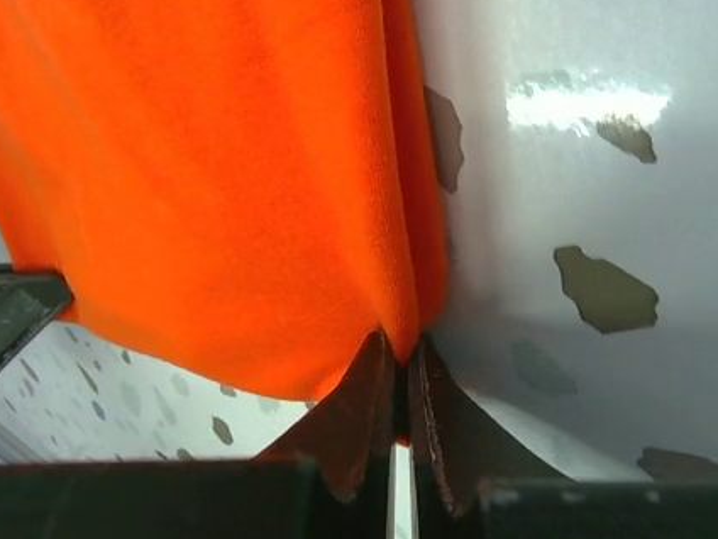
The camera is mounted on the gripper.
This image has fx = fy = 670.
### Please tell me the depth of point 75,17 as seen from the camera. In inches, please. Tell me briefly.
Point 75,17 sits 6.3 inches from the camera.

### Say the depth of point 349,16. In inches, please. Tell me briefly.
Point 349,16 has a depth from the camera of 4.2 inches.

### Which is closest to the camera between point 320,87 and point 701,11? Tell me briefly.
Comparing how far point 320,87 and point 701,11 are from the camera, the nearer is point 701,11.

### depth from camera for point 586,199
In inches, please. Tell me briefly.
The z-distance from the camera to point 586,199 is 4.1 inches.

